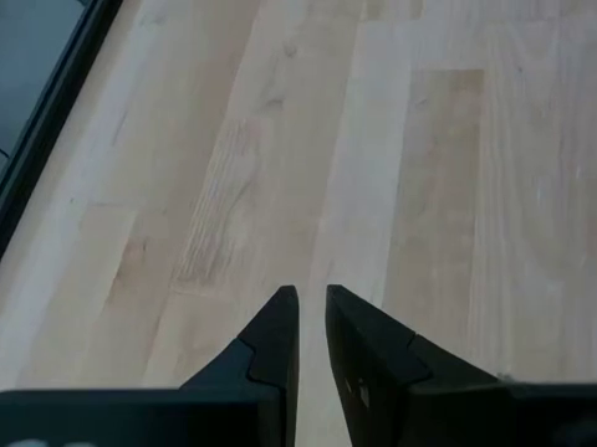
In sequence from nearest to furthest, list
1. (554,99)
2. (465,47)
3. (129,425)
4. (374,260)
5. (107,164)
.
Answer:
(129,425) → (374,260) → (554,99) → (465,47) → (107,164)

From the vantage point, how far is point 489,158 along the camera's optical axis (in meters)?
0.259

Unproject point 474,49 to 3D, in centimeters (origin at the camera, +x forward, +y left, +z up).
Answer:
(29.4, -12.4, 12.4)

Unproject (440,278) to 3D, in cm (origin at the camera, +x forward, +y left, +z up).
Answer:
(23.4, -8.0, -3.2)

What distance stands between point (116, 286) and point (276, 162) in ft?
0.466

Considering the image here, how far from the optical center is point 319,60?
0.318 m

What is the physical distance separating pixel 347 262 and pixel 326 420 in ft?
0.292

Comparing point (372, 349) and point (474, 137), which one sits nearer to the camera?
point (372, 349)

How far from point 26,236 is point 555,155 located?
378 mm

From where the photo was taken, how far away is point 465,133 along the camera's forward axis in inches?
10.57

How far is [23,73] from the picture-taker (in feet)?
5.838

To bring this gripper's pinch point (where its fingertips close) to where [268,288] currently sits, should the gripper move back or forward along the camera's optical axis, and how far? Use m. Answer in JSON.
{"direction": "forward", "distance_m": 0.140}

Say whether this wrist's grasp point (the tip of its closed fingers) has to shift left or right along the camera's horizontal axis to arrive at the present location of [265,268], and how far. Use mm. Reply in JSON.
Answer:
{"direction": "left", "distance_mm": 24}

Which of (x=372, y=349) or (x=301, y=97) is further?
(x=301, y=97)

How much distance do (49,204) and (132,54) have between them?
0.160 metres

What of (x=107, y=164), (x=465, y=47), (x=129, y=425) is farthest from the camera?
(x=107, y=164)

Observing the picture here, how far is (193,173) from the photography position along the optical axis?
297mm

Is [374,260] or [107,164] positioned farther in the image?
[107,164]

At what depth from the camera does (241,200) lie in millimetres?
279

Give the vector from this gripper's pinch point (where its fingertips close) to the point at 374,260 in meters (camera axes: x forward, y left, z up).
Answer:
(0.136, -0.043, -0.002)

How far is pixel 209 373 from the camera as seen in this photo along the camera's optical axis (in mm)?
61

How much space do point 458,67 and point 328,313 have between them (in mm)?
254

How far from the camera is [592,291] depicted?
21.8 cm

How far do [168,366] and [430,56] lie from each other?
279 mm

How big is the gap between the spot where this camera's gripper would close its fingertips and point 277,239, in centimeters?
15.5

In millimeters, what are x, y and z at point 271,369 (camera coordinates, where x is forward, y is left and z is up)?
(62, 4, -23)

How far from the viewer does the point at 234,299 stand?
0.251 meters
